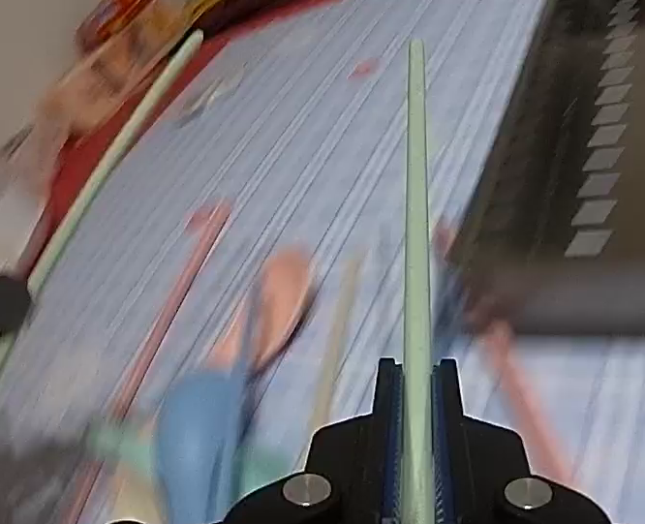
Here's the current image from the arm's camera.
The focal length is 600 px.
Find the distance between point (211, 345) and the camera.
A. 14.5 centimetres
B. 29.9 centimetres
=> B
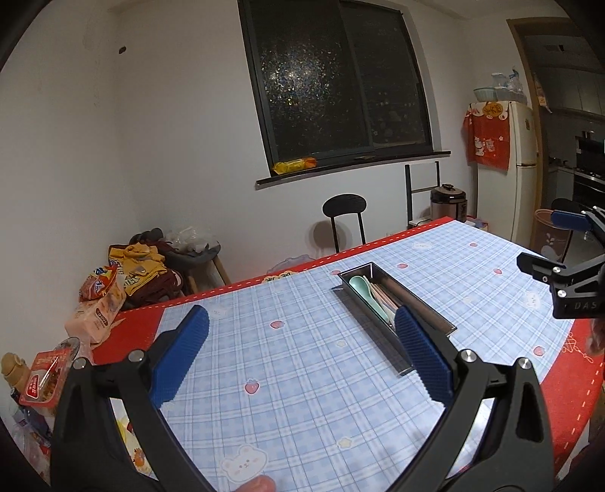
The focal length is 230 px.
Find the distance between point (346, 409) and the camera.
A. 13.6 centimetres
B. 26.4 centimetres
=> B
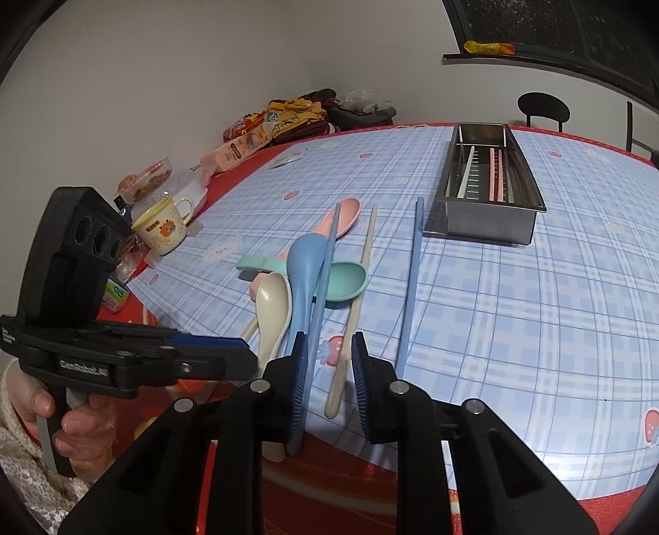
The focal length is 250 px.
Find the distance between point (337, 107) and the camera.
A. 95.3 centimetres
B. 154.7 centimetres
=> A
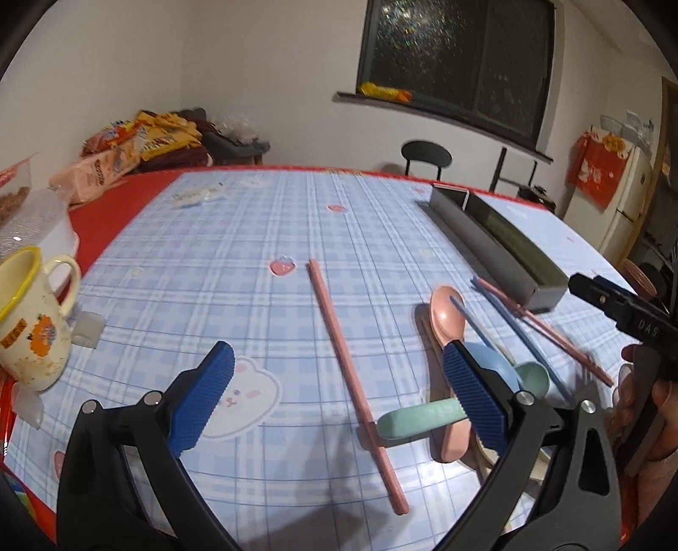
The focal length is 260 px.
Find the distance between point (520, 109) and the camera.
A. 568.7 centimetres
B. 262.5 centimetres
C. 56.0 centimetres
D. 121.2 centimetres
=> D
